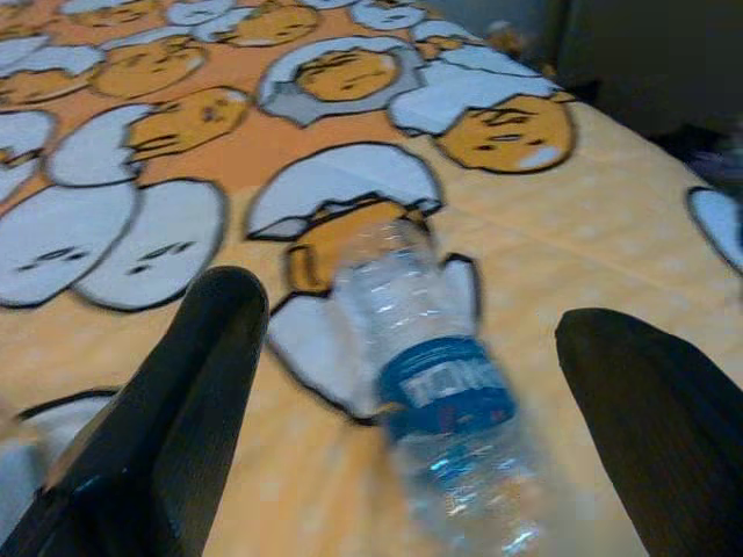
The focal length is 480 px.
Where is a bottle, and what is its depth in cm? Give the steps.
Pixel: (462, 455)
Endpoints: (380, 418), (502, 376)
Size in the image = sqrt((502 - 380)^2 + (418 - 376)^2) = 129 px
Physical size: about 5.3 cm
Distance from the camera = focal length * physical size / size in the image = 480 * 5.3 / 129 = 19.7 cm
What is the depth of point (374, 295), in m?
0.271
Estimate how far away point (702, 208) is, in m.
0.309
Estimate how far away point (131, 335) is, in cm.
26.8
